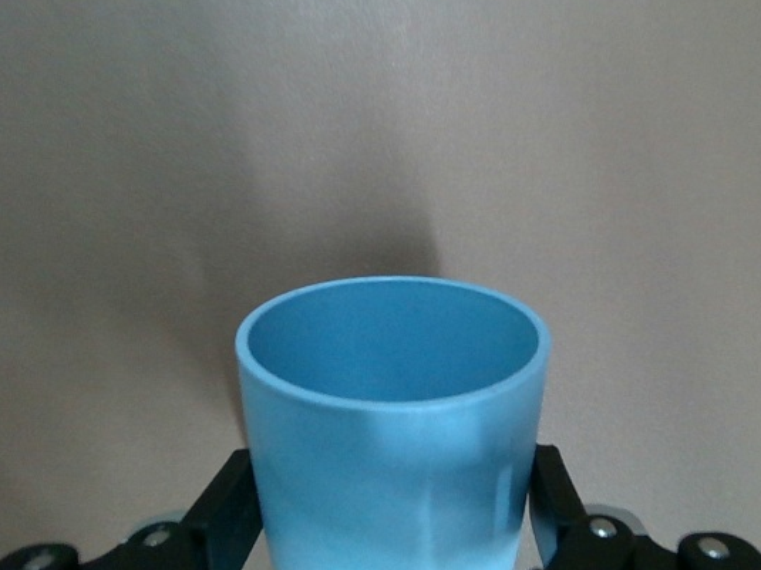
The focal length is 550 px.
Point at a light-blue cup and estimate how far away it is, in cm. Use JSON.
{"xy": [393, 390], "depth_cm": 17.7}
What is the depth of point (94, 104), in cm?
18.4
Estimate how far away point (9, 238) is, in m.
0.18
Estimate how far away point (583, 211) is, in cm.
20.9
